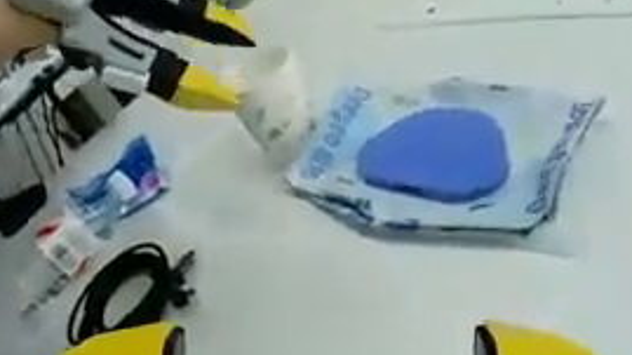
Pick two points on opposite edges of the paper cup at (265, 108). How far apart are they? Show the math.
Real span ≈ 5.7 cm
Opposite edges: (238, 114), (309, 99)
Span in pixels = sqrt((309 - 238)^2 + (114 - 99)^2) = 73 px
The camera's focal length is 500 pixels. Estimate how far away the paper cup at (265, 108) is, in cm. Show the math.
Distance from the camera = focal length * real span / span in pixels = 500 * 5.7 / 73 = 39.0 cm
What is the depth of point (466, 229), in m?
0.258
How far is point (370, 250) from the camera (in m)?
0.293
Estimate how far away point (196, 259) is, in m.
0.370
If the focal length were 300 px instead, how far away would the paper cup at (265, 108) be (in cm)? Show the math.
Distance from the camera = focal length * real span / span in pixels = 300 * 5.7 / 73 = 23.4 cm
